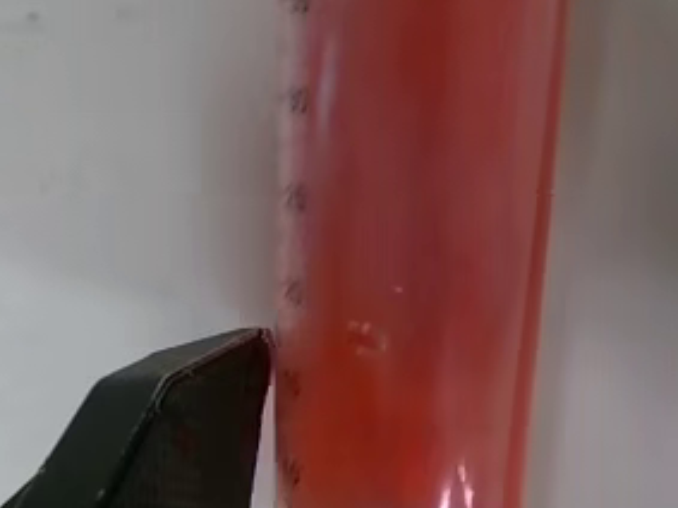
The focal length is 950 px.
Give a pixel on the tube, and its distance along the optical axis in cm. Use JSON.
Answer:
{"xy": [427, 168], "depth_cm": 8.7}

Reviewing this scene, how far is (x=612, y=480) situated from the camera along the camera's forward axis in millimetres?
106

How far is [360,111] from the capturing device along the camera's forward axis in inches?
3.39

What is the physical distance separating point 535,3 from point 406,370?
0.04 meters

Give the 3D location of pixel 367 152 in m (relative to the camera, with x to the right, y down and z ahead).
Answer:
(0.003, -0.009, 0.087)

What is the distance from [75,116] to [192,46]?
0.053ft

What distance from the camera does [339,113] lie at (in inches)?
3.43

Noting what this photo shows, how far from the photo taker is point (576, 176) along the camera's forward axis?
0.10 m

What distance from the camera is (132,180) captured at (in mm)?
113

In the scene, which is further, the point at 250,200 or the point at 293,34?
the point at 250,200

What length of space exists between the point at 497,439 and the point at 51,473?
0.04 metres

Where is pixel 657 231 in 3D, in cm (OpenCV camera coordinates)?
(3.5, -0.3, 10.0)

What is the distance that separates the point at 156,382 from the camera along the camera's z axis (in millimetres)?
81

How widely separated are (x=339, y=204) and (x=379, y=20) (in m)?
0.02

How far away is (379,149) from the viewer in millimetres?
87

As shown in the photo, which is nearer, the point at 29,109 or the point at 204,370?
the point at 204,370

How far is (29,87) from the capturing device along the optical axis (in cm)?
11.3
